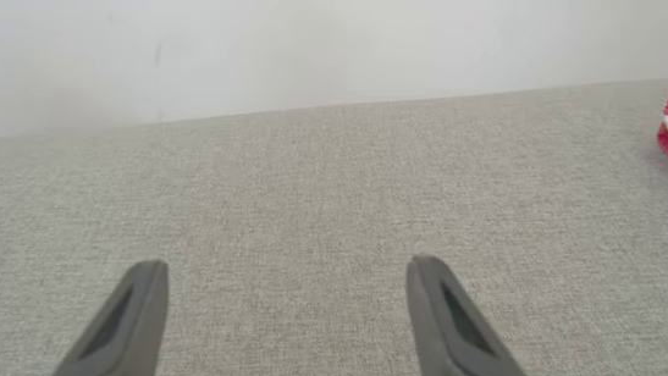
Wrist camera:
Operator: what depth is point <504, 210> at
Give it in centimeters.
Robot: 26.6 centimeters.
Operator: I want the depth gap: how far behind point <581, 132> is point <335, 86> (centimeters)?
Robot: 22.1 centimeters.
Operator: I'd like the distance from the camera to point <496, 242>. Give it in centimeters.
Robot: 24.7 centimeters.
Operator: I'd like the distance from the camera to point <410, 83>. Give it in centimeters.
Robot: 55.6 centimeters.
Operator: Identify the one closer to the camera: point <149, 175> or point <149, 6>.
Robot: Point <149, 175>.
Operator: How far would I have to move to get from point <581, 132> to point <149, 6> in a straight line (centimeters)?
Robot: 36.6 centimeters.
